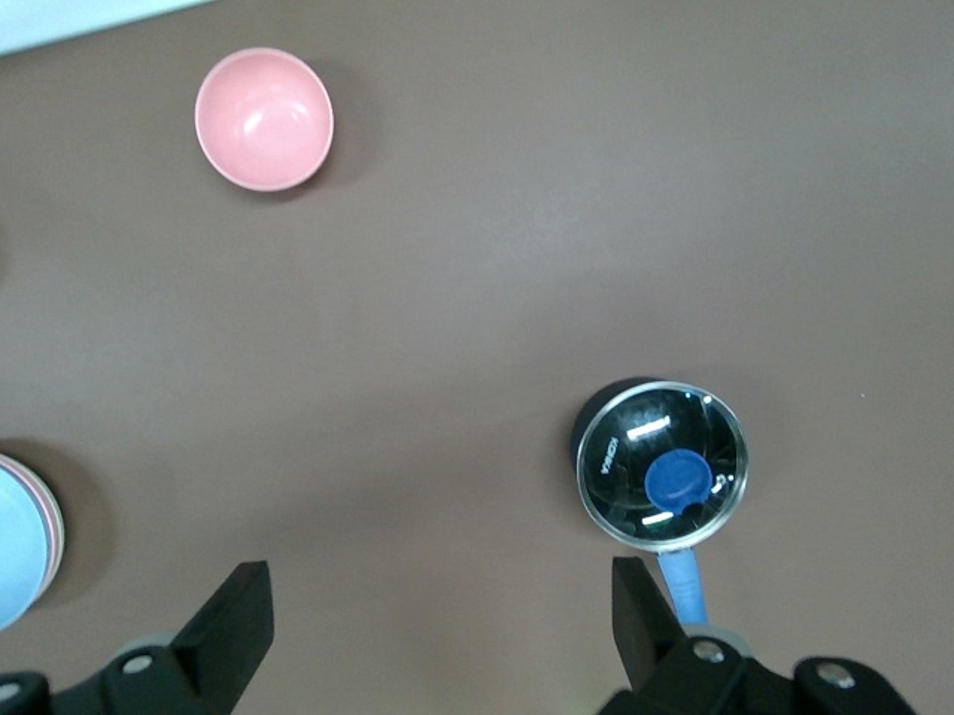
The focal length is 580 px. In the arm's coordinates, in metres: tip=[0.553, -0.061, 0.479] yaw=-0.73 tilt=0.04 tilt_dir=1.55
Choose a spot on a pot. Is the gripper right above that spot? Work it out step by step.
Pot: at (662, 468)
Spot straight below the gripper: (477, 374)
Gap right in the picture ≈ 0.172 m
Gap up in the picture ≈ -0.074 m
Picture right, in the arm's axes = (cos(yaw), sin(yaw)) = (cos(-0.73), sin(-0.73)) = (0.745, -0.667)
Picture up, in the arm's axes = (-sin(yaw), cos(yaw)) = (0.667, 0.745)
Move = gap right × picture right + gap up × picture up = 0.172 × (0.745, -0.667) + (-0.074) × (0.667, 0.745) = (0.079, -0.170) m
Goal = tip + move = (0.553, -0.061) + (0.079, -0.170) = (0.632, -0.231) m
Distance to move = √(0.079² + (-0.170)²) = 0.187 m
Lined up (within 0.02 m)? 0.187 ≥ 0.02, so no
